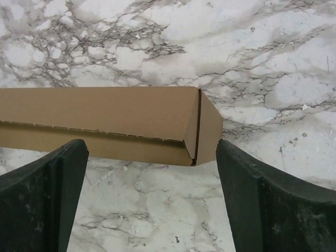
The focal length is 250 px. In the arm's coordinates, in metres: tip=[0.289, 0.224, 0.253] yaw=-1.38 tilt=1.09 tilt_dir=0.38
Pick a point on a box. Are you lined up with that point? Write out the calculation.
Box: pixel (85, 117)
Where the gripper would land, going straight down: (176, 149)
Error right in the image ≈ -0.071 m
Error up in the image ≈ 0.026 m
Image right, in the arm's axes = (cos(yaw), sin(yaw)) = (cos(-1.38), sin(-1.38)) = (0.190, -0.982)
Image up, in the arm's axes = (-sin(yaw), cos(yaw)) = (0.982, 0.190)
Move = error right * image right + error up * image up = -0.071 * (0.190, -0.982) + 0.026 * (0.982, 0.190) = (0.012, 0.075) m
Target = tip + move = (0.289, 0.224) + (0.012, 0.075) = (0.301, 0.299) m
Distance to move = sqrt(0.012^2 + 0.075^2) = 0.076 m
Lined up (within 0.02 m)? 0.076 >= 0.02, so no
